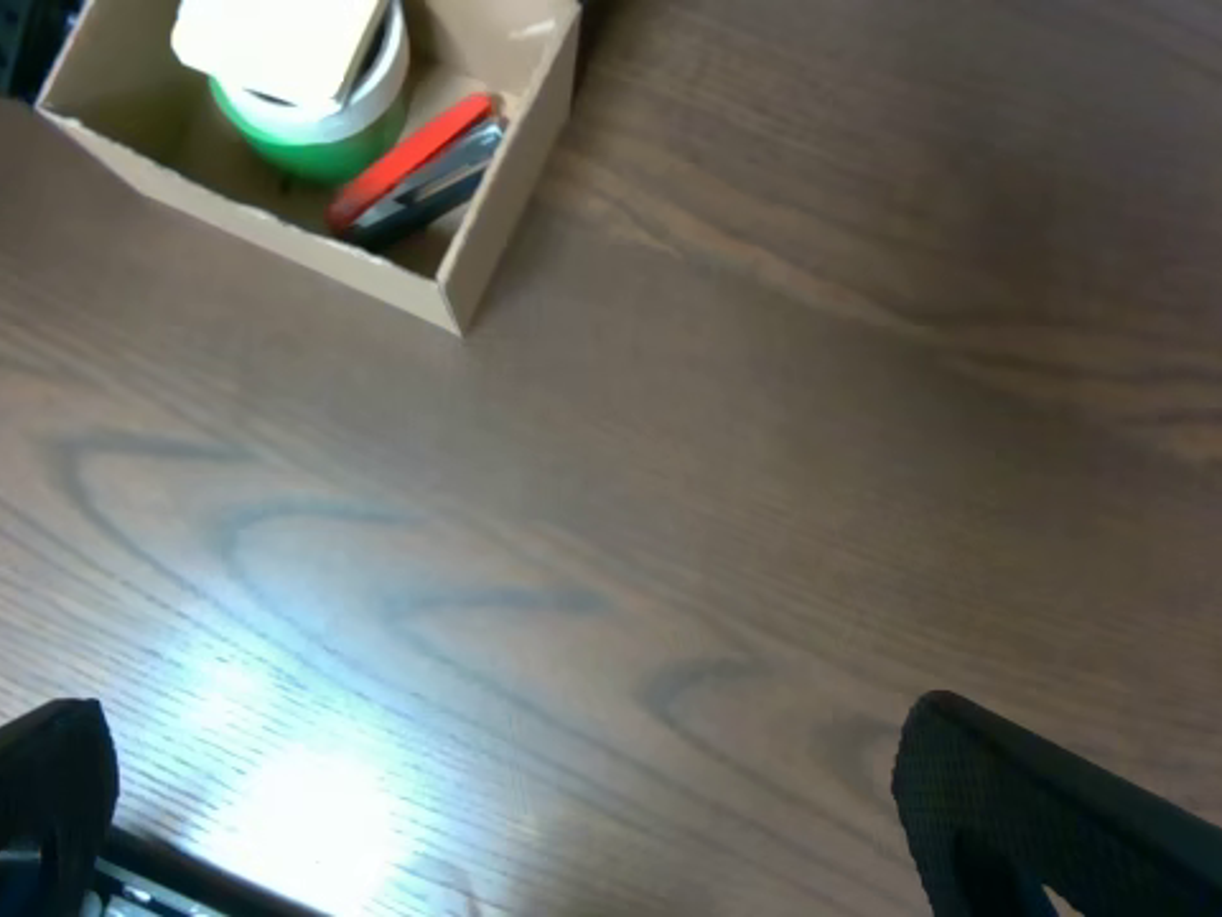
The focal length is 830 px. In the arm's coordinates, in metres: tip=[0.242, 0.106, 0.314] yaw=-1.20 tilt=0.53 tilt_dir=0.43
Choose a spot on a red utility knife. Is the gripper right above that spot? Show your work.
Red utility knife: at (441, 131)
Going straight down, the gripper lands at: (523, 588)
Gap right in the picture ≈ -0.041 m
Gap up in the picture ≈ 0.227 m
Picture right, in the arm's axes = (cos(yaw), sin(yaw)) = (cos(-1.20), sin(-1.20)) = (0.362, -0.932)
Picture up, in the arm's axes = (-sin(yaw), cos(yaw)) = (0.932, 0.362)
Move = gap right × picture right + gap up × picture up = -0.041 × (0.362, -0.932) + 0.227 × (0.932, 0.362) = (0.197, 0.120) m
New position = tip + move = (0.242, 0.106) + (0.197, 0.120) = (0.439, 0.226) m
Distance to move = √(0.197² + 0.120²) = 0.231 m
Lined up (within 0.02 m)? 0.231 ≥ 0.02, so no
